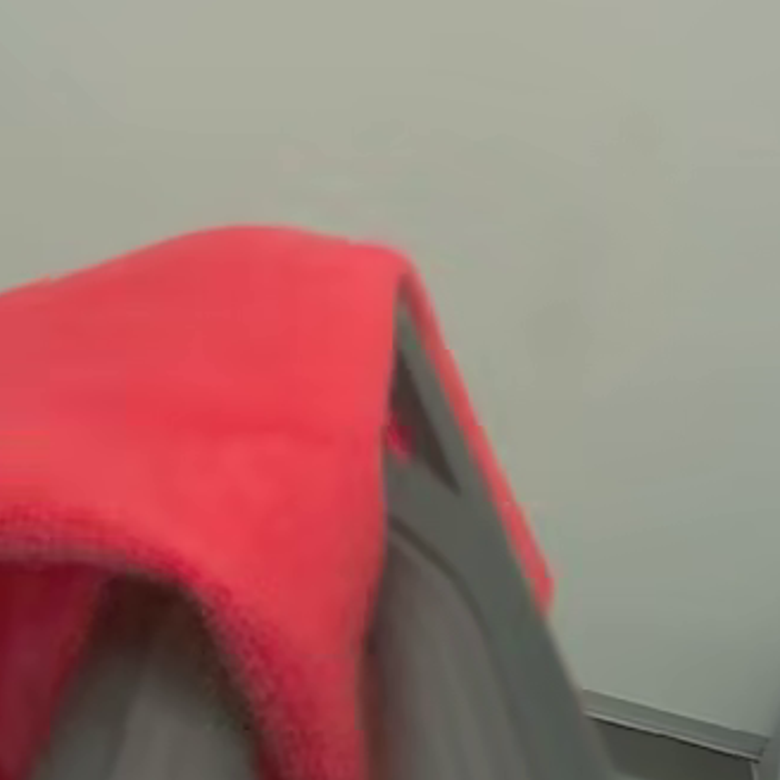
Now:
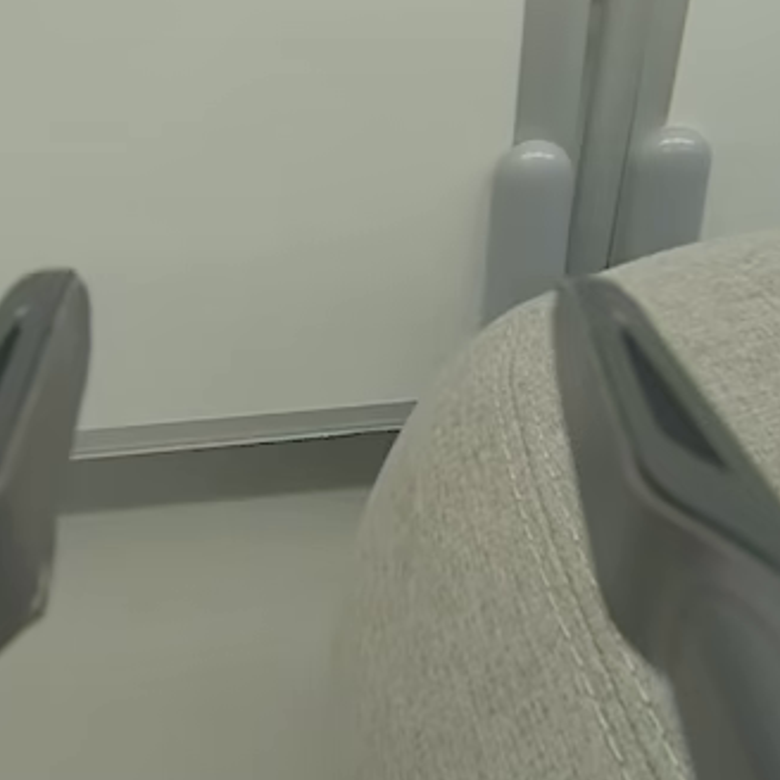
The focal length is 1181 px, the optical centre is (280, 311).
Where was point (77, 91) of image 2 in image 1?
[535, 388]
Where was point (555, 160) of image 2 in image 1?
out of view
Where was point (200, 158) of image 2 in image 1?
[613, 467]
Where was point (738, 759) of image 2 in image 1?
on the gripper
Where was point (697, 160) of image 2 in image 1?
out of view
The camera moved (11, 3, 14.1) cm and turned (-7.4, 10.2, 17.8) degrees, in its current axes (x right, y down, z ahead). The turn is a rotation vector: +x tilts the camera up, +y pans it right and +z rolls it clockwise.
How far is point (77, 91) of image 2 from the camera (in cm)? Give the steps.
In image 1: (535, 388)
Lens distortion: small
With the camera's turn undone = (535, 388) rotated by (7.4, -10.2, -17.8) degrees = (312, 189)
Parallax in x = 312 − 77 = 235 px
Pixels from centre = 312 − 280 = 32 px
Depth = (focal length × move right − pixels from centre × move ahead) / parallax = (1181 × 11 − 32 × 14.1) / 235 = (12991 − 451.2) / 235 = 12539.8 / 235 = 53.4 cm
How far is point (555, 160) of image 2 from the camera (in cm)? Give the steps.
In image 1: out of view, so can't triangulate
Depth ≈ 55.5 cm
